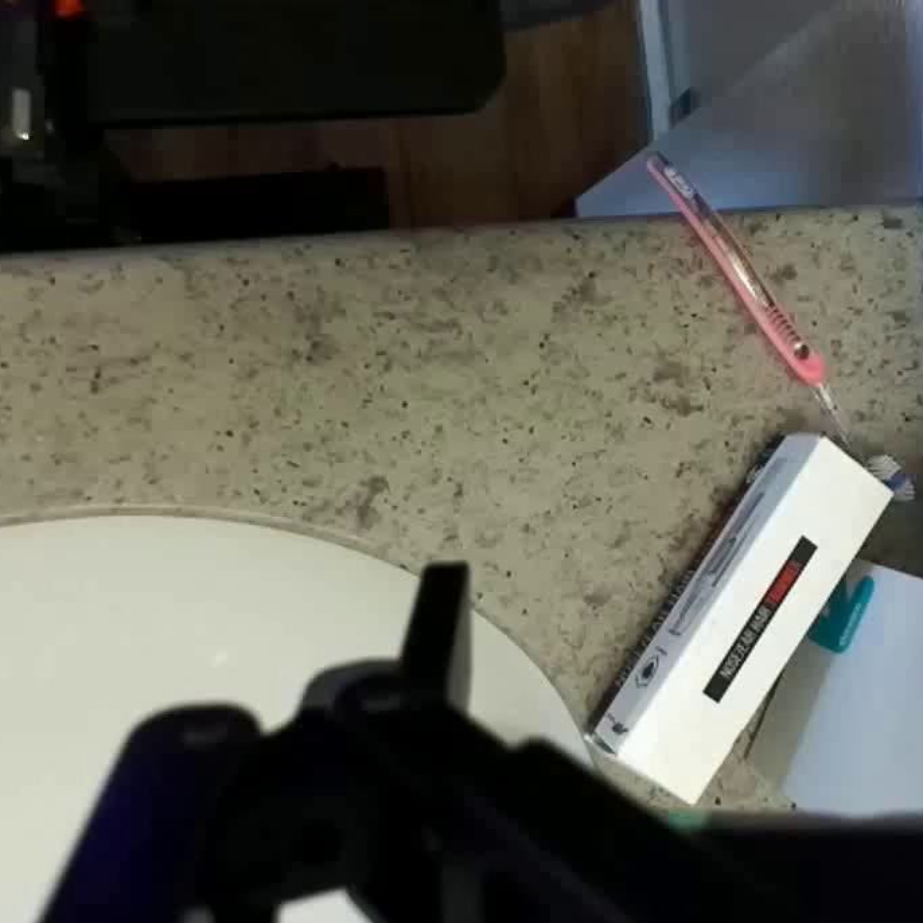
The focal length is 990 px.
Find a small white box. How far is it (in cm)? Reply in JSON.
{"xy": [746, 600], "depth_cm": 41.7}
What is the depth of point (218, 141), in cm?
117.8
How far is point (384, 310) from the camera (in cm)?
40.1
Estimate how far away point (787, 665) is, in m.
0.455
